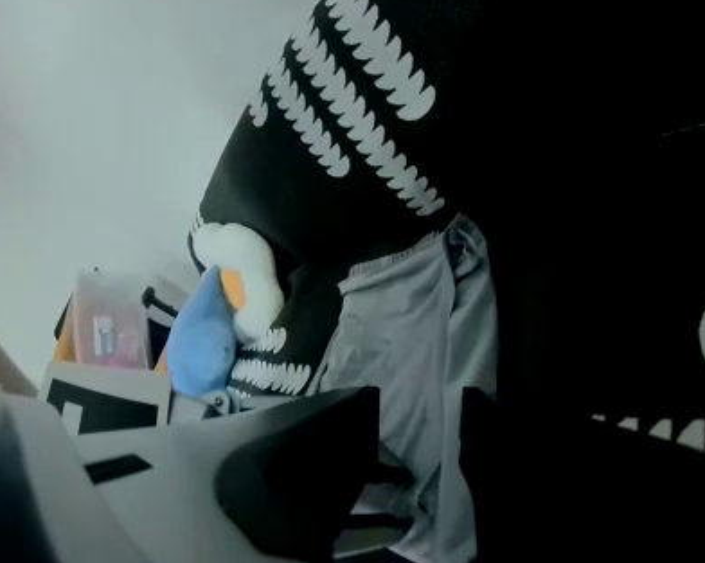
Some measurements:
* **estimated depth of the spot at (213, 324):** 60.2 cm.
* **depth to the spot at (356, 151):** 29.6 cm.
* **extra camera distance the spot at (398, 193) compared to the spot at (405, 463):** 13.6 cm.
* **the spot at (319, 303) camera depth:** 46.5 cm.
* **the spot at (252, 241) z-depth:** 56.2 cm.
